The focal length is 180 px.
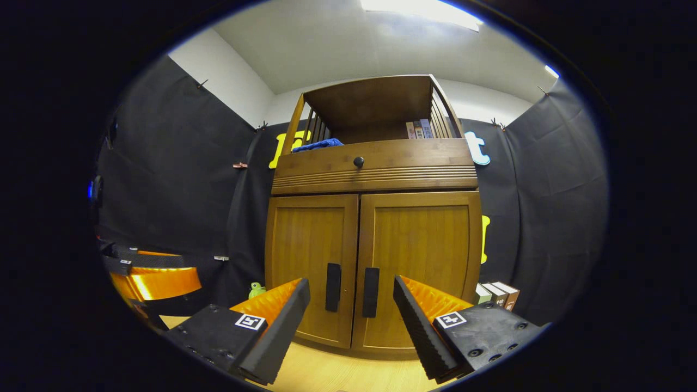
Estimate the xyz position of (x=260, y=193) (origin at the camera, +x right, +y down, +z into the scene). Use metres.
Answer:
(-0.566, -0.047, 1.009)

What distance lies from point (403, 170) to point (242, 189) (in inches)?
41.08

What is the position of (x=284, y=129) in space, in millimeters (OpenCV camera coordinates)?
(-475, -580, 1118)

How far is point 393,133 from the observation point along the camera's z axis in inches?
32.69

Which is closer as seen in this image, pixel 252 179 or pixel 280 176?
pixel 280 176

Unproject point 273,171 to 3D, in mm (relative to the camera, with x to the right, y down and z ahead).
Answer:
(-489, -205, 1027)

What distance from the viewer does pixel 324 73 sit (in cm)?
165.4

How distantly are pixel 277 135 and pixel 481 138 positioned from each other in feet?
4.684

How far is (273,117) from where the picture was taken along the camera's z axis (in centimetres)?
179.4

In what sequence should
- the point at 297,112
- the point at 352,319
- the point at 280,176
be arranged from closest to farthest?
1. the point at 352,319
2. the point at 280,176
3. the point at 297,112

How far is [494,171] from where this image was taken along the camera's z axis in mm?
780

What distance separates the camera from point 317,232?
413 millimetres

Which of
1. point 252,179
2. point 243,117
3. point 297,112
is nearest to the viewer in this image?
point 297,112

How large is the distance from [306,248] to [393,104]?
2.596 ft

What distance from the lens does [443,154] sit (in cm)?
36.2

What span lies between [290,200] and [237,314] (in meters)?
0.410

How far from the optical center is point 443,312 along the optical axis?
0.246 feet

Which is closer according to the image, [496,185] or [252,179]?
[496,185]

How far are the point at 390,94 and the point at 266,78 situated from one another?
2.066 meters

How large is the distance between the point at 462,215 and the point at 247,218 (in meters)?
1.135

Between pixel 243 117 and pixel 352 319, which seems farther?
pixel 243 117

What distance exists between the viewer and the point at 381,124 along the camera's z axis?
86.8 centimetres

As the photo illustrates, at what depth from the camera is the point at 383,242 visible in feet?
1.178
